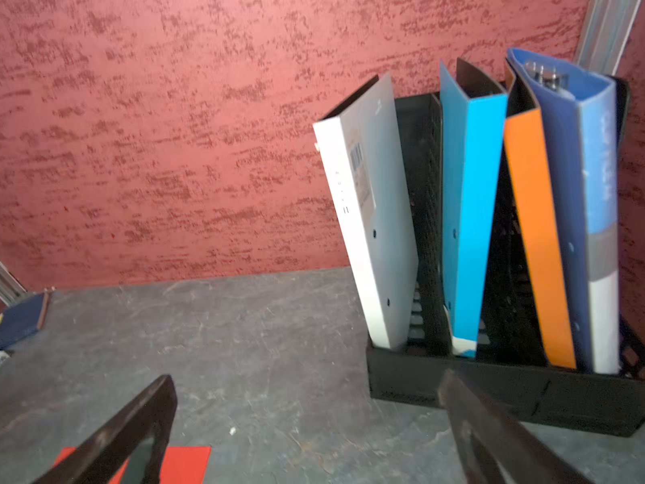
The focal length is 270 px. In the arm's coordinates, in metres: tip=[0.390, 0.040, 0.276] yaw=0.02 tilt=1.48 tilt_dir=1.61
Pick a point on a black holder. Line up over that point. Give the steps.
Black holder: at (603, 404)
Where the gripper would land: below the image
Offset right in the image ~ 0.235 m
Offset up in the image ~ 0.085 m
Image right, in the arm's axes = (cos(yaw), sin(yaw)) = (cos(0.02), sin(0.02)) = (1.000, 0.020)
Image up, in the arm's axes = (-sin(yaw), cos(yaw)) = (-0.020, 1.000)
Move = offset right * image right + offset up * image up = 0.235 * (1.000, 0.020) + 0.085 * (-0.020, 1.000) = (0.233, 0.090) m
New position = tip + move = (0.390, 0.040) + (0.233, 0.090) = (0.623, 0.130) m
Distance to move = sqrt(0.233**2 + 0.090**2) = 0.250 m
Lined up already (within 0.02 m)? 0.250 >= 0.02, so no
